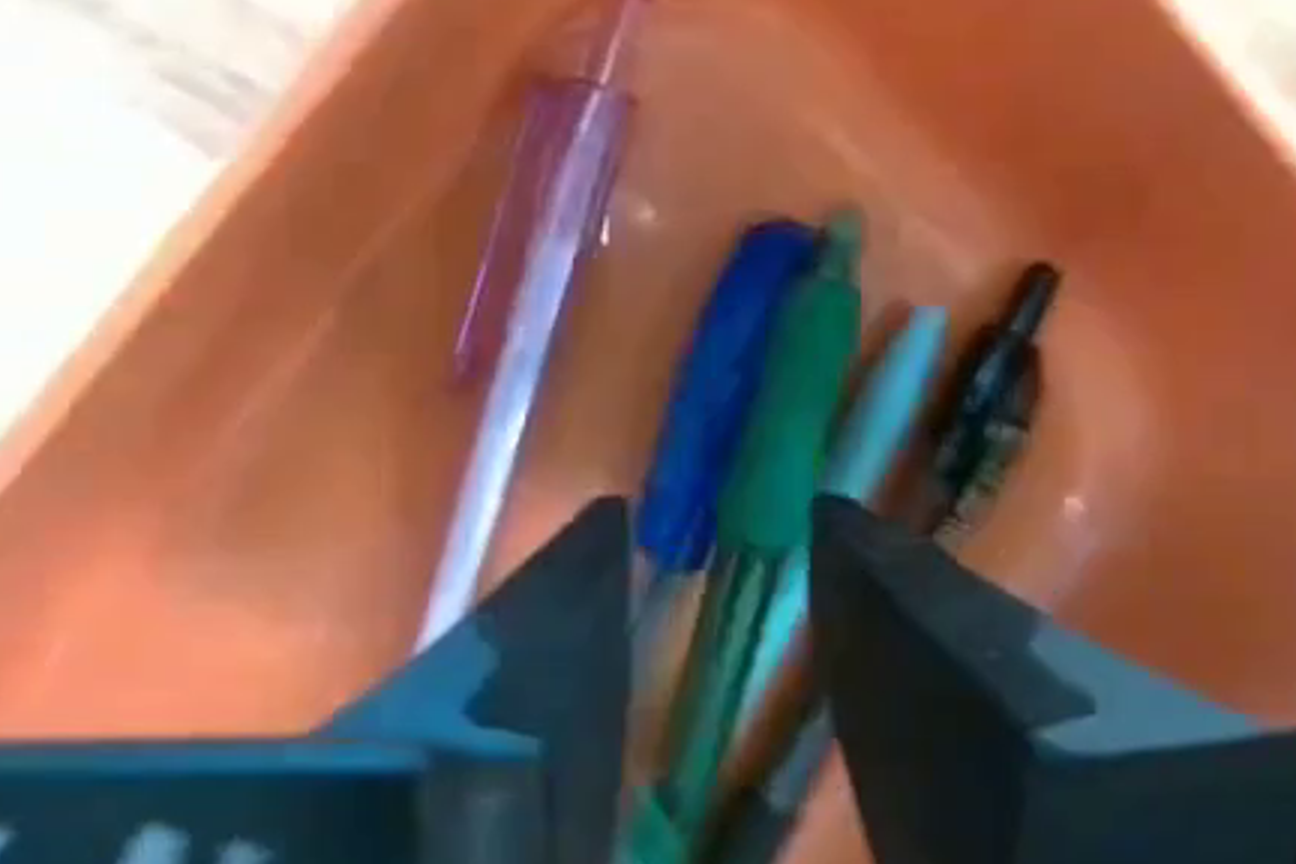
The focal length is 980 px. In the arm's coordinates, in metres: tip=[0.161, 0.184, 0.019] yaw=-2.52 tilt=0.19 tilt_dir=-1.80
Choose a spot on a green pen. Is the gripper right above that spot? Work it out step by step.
Green pen: at (802, 382)
Spot straight below the gripper: (687, 454)
Offset right in the picture ≈ 0.015 m
Offset up in the picture ≈ 0.010 m
Picture right, in the arm's axes = (cos(yaw), sin(yaw)) = (cos(-2.52), sin(-2.52)) = (-0.813, -0.582)
Picture up, in the arm's axes = (-sin(yaw), cos(yaw)) = (0.582, -0.813)
Move = offset right · picture right + offset up · picture up = 0.015 · (-0.813, -0.582) + 0.010 · (0.582, -0.813) = (-0.006, -0.017) m
New position = tip + move = (0.161, 0.184) + (-0.006, -0.017) = (0.155, 0.167) m
Length of the move = √((-0.006)² + (-0.017)²) = 0.018 m
Lined up (within 0.02 m)? 0.018 < 0.02, so yes
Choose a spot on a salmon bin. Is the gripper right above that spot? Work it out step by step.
Salmon bin: at (262, 517)
Spot straight below the gripper: (687, 454)
Offset right in the picture ≈ -0.059 m
Offset up in the picture ≈ -0.008 m
Picture right, in the arm's axes = (cos(yaw), sin(yaw)) = (cos(-2.52), sin(-2.52)) = (-0.813, -0.582)
Picture up, in the arm's axes = (-sin(yaw), cos(yaw)) = (0.582, -0.813)
Move = offset right · picture right + offset up · picture up = -0.059 · (-0.813, -0.582) + (-0.008) · (0.582, -0.813) = (0.043, 0.041) m
New position = tip + move = (0.161, 0.184) + (0.043, 0.041) = (0.204, 0.225) m
Length of the move = √(0.043² + 0.041²) = 0.059 m
Lined up (within 0.02 m)? 0.059 ≥ 0.02, so no
